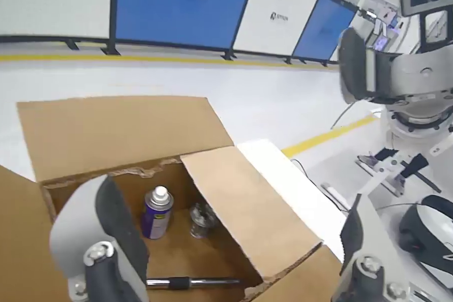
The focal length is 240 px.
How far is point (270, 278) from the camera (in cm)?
30.1
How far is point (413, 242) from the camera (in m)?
1.52
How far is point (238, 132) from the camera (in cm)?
196.9
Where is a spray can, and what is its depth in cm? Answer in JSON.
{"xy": [155, 218], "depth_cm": 38.7}
